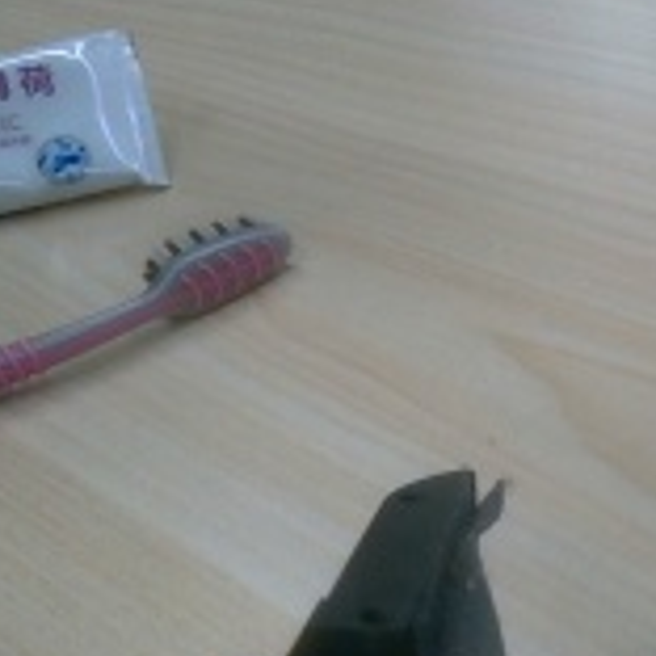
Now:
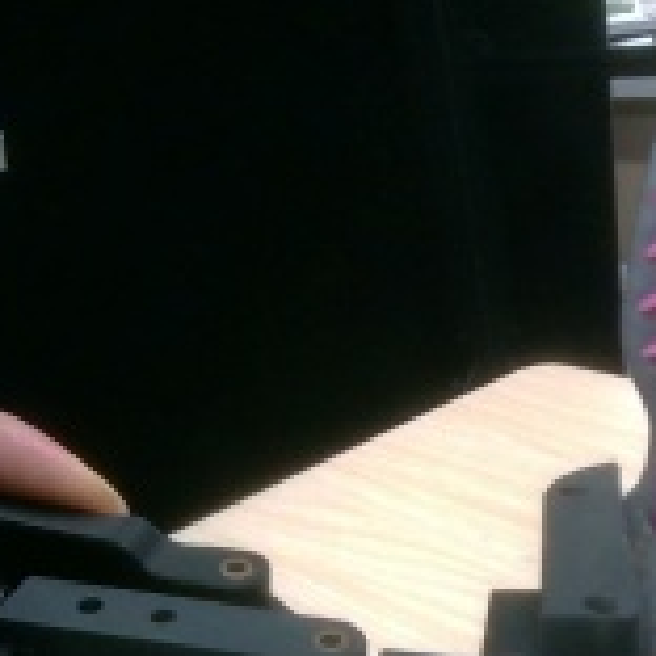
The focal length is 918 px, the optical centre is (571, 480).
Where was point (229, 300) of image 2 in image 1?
out of view
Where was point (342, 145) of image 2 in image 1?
out of view
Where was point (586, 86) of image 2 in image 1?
out of view
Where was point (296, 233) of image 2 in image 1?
out of view
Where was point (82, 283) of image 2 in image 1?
out of view
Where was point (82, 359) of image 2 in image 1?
out of view
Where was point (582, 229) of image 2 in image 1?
out of view
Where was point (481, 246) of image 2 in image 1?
out of view
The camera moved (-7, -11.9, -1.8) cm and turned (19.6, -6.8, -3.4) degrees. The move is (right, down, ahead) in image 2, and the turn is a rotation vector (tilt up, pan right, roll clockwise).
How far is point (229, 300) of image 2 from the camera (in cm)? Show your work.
In image 1: out of view, so can't triangulate
Depth ~ 131.0 cm
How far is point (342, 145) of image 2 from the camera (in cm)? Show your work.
In image 1: out of view, so can't triangulate
Depth ~ 138.5 cm
